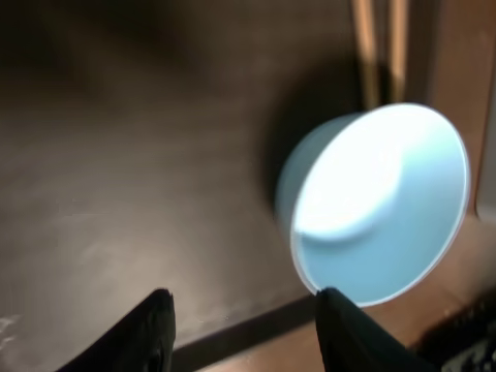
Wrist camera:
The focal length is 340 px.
Input: Looking at this frame, should the TCP go left to align with the light blue bowl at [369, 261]?
Output: No.
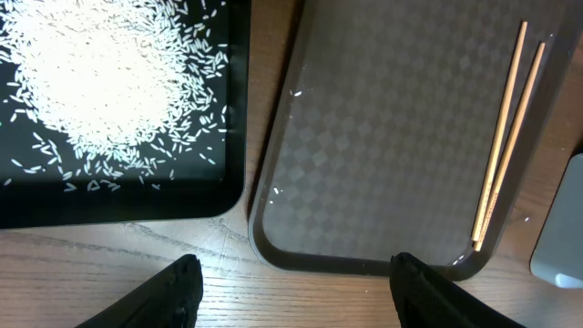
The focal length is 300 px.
Input: Looking at this frame, should the TCP go left to align with the black tray at [373, 203]?
Output: No.
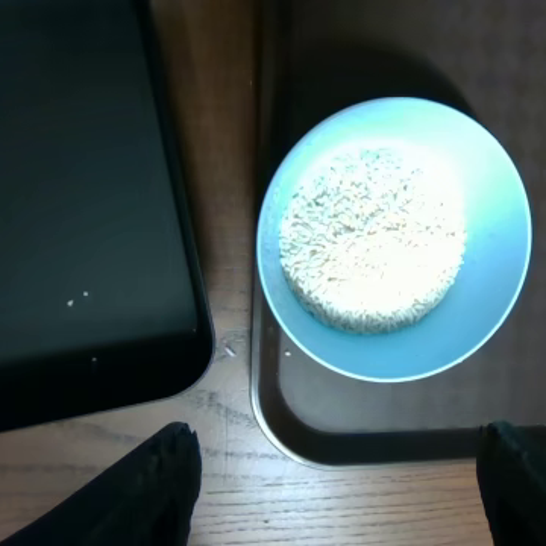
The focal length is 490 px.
Input: Looking at this frame, should the TCP go left to align with the light blue bowl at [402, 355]?
Output: No.
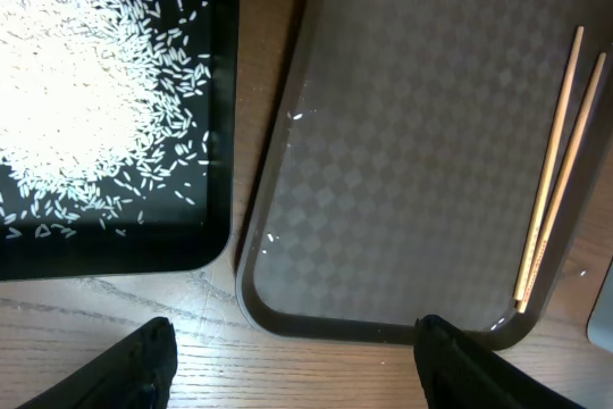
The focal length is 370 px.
Input: Looking at this frame, should the TCP go left to align with the black tray at [399, 181]?
Output: No.
